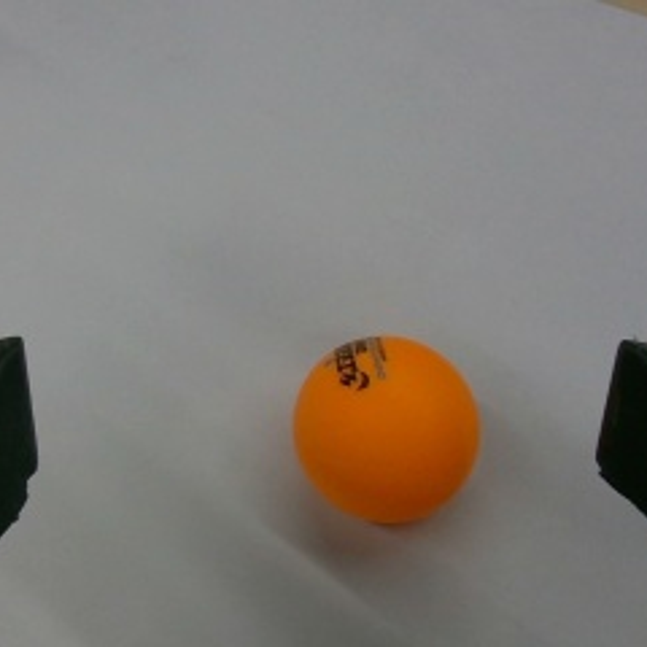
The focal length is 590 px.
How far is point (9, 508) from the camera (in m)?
0.075
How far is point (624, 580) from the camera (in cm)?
13.2
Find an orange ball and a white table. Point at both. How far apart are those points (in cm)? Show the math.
Orange ball: pixel (386, 429), depth ≈ 11.2 cm
White table: pixel (168, 163), depth ≈ 20.1 cm
Difference in the image plane ≈ 9.4 cm
Depth difference = 20.1 - 11.2 = 8.9 cm
Distance = √(difference in the image plane² + depth difference²) = √(9.4² + 8.9²) = 12.9 cm
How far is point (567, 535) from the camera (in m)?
0.138
